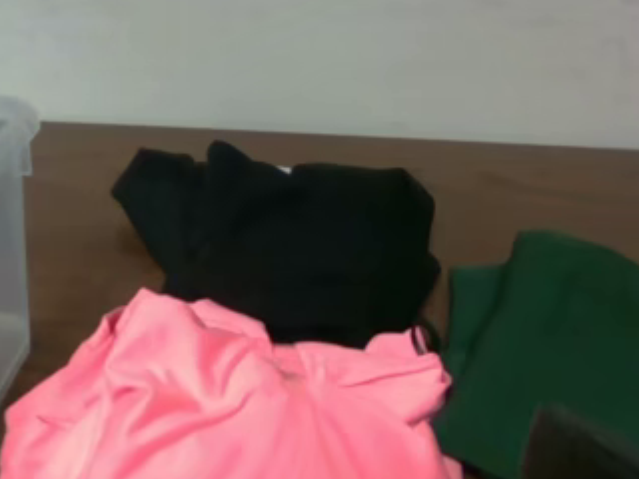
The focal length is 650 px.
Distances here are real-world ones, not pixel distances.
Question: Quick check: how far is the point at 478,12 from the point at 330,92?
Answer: Approximately 14.0 centimetres

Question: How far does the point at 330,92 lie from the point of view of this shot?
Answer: Approximately 60.4 centimetres

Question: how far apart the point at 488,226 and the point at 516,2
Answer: Approximately 20.8 centimetres

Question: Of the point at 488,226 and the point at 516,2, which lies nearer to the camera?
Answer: The point at 488,226

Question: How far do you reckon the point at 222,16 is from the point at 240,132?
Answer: Approximately 10.8 centimetres

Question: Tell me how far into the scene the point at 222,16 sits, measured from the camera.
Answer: Approximately 56.2 centimetres

